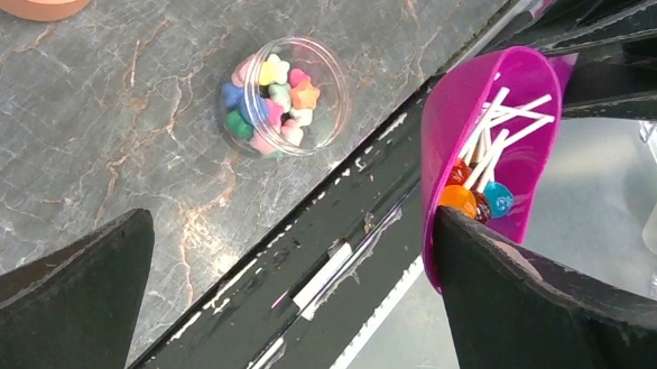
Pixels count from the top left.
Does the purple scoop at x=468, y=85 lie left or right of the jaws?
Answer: right
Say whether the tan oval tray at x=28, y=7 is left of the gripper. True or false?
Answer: true
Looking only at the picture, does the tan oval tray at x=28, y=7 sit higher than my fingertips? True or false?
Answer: true
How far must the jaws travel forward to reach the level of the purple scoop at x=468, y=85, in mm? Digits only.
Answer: 48
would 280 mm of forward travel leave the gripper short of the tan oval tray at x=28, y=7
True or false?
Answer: false
